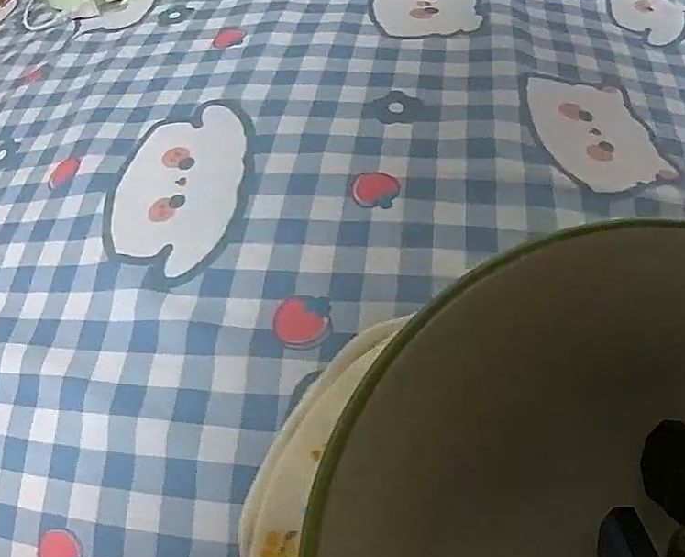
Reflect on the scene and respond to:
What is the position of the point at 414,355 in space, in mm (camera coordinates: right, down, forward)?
(11, 12, 85)

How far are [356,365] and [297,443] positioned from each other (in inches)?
1.22

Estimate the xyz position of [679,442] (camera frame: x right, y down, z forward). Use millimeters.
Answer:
(68, 33, 97)

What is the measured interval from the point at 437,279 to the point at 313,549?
181 mm

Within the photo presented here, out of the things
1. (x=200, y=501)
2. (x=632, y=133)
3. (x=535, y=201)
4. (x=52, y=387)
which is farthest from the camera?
(x=632, y=133)

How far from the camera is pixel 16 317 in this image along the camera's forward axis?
0.251 m

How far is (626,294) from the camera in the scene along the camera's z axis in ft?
0.321

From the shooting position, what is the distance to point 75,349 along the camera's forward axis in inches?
9.34

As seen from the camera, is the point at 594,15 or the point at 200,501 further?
the point at 594,15

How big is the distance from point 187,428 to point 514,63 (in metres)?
0.273

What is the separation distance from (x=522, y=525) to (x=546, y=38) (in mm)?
340

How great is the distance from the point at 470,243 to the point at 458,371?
0.539ft

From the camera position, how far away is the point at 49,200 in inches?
11.49

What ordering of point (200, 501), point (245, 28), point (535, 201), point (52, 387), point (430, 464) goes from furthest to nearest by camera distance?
point (245, 28)
point (535, 201)
point (52, 387)
point (200, 501)
point (430, 464)

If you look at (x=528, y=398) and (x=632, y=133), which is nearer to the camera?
(x=528, y=398)

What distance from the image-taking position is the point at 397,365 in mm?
83

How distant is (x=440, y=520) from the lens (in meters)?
0.094

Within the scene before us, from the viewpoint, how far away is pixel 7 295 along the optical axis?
25.9 cm

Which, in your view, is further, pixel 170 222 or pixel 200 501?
pixel 170 222

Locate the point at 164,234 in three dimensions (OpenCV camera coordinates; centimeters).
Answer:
(-8.8, -2.3, 26.7)

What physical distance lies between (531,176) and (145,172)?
8.00 inches

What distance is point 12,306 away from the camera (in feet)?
0.836

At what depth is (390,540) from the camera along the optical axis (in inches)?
3.23
